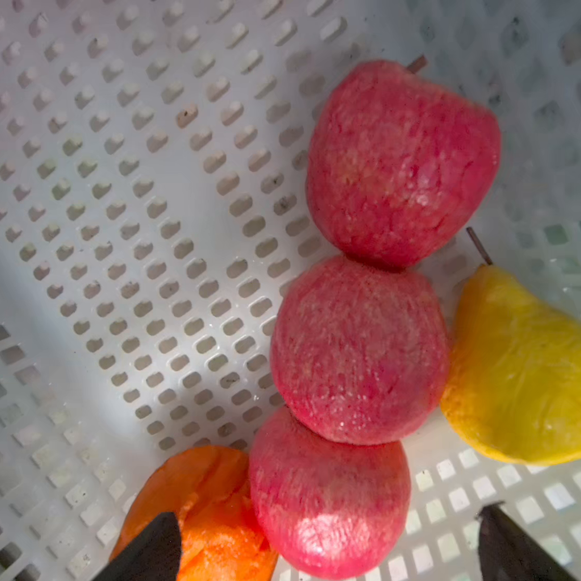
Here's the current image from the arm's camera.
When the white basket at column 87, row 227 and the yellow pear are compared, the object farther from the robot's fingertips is the white basket.
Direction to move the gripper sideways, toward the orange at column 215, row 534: left.
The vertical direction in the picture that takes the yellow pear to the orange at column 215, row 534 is down.
